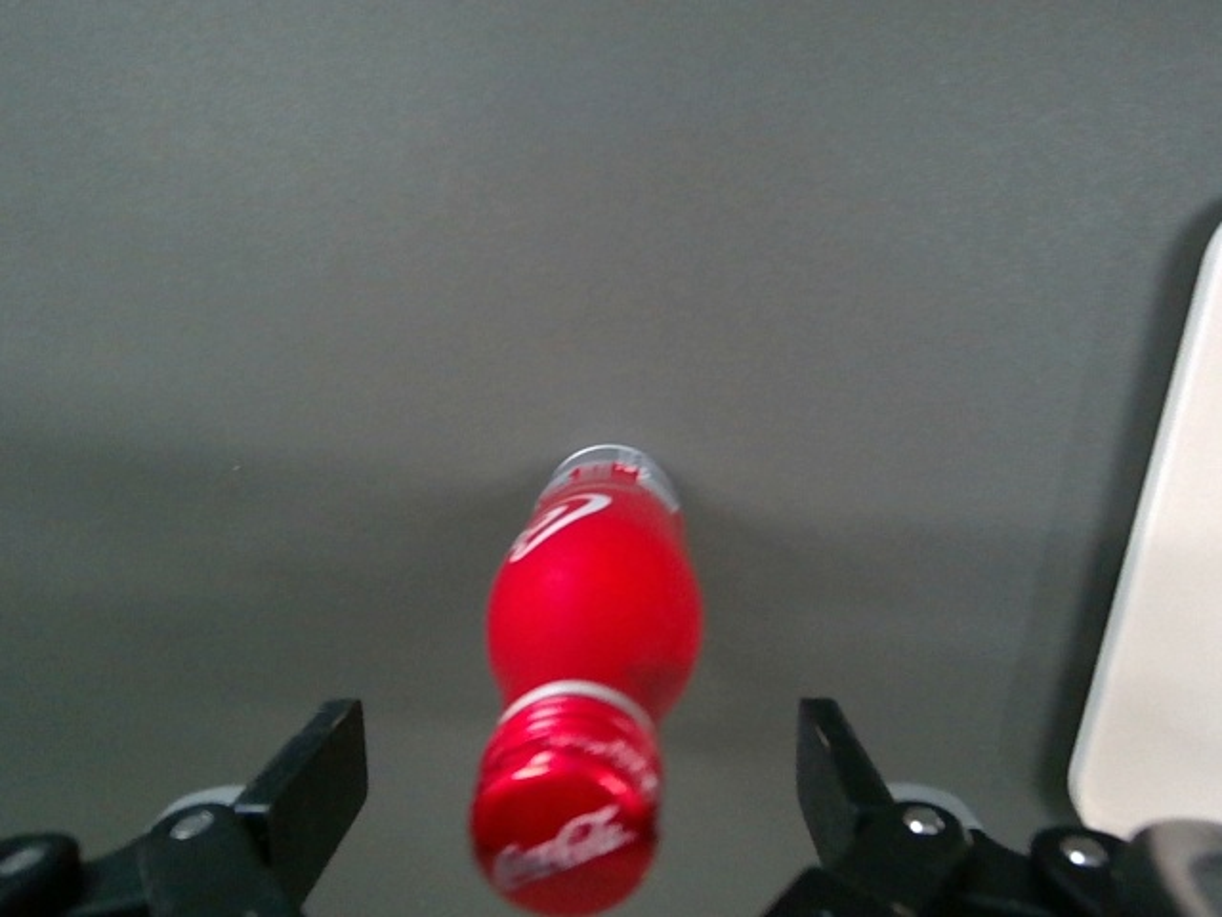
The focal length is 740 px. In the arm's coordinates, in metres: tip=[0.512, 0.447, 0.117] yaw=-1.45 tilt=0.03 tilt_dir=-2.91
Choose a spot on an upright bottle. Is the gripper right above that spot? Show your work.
Upright bottle: pixel (592, 610)
Where the gripper would land: (573, 712)
Error right in the picture ~ 0.005 m
Error up in the picture ~ 0.022 m
Picture right, in the arm's axes = (cos(yaw), sin(yaw)) = (cos(-1.45), sin(-1.45)) = (0.121, -0.993)
Picture up, in the arm's axes = (-sin(yaw), cos(yaw)) = (0.993, 0.121)
Move = error right * picture right + error up * picture up = 0.005 * (0.121, -0.993) + 0.022 * (0.993, 0.121) = (0.022, -0.002) m
Goal = tip + move = (0.512, 0.447) + (0.022, -0.002) = (0.534, 0.445) m
Distance to move = sqrt(0.022**2 + (-0.002)**2) = 0.022 m
Lined up (within 0.02 m)? 0.022 >= 0.02, so no
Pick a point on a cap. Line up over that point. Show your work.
Cap: pixel (566, 822)
Where the gripper would land: (573, 712)
Error right in the picture ~ 0.001 m
Error up in the picture ~ 0.004 m
Picture right, in the arm's axes = (cos(yaw), sin(yaw)) = (cos(-1.45), sin(-1.45)) = (0.121, -0.993)
Picture up, in the arm's axes = (-sin(yaw), cos(yaw)) = (0.993, 0.121)
Move = error right * picture right + error up * picture up = 0.001 * (0.121, -0.993) + 0.004 * (0.993, 0.121) = (0.004, -0.001) m
Goal = tip + move = (0.512, 0.447) + (0.004, -0.001) = (0.516, 0.446) m
Distance to move = sqrt(0.004**2 + (-0.001)**2) = 0.004 m
Lined up before moving (within 0.02 m)? 0.004 < 0.02, so yes
